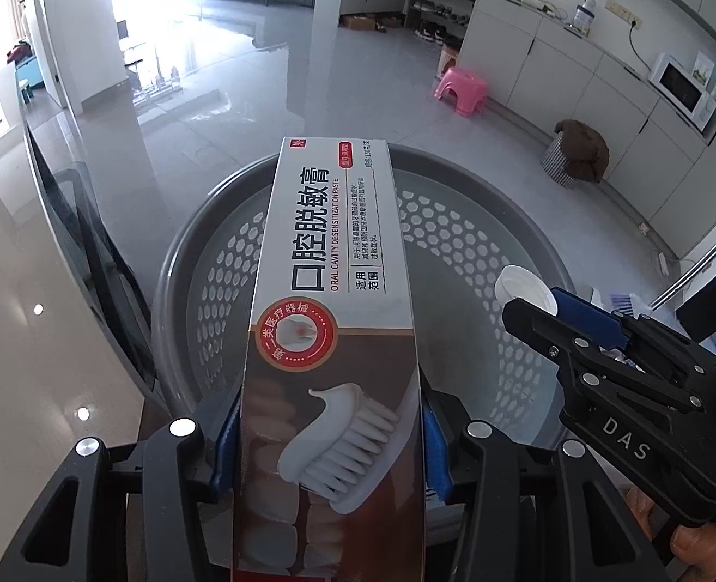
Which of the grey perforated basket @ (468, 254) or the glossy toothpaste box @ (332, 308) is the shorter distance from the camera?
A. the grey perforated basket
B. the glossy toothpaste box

B.

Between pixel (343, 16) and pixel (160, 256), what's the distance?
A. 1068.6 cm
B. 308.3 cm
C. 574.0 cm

B.

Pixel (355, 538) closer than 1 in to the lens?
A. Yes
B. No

B.

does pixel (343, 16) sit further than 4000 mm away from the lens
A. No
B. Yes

A.

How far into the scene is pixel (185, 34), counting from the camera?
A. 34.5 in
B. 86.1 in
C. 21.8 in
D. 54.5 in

B.

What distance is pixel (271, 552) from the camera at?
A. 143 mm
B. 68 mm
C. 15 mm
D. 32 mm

B.

